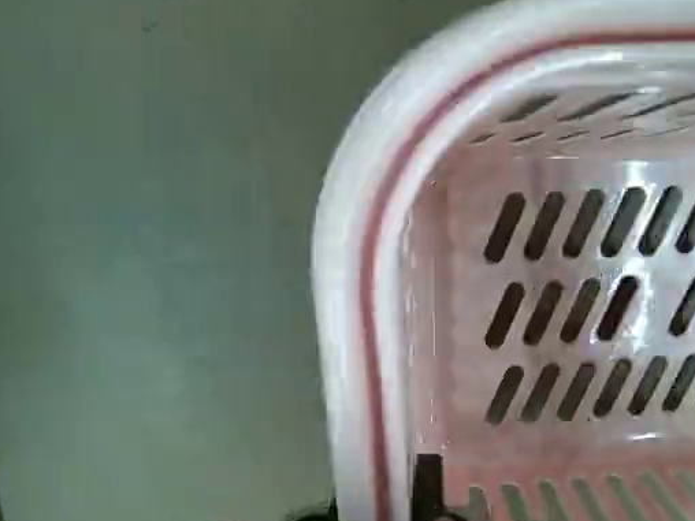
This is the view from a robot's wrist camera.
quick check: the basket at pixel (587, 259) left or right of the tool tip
Right
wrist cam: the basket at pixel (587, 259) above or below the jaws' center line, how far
Up by 5.9 centimetres
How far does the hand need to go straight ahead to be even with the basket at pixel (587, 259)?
10.8 centimetres
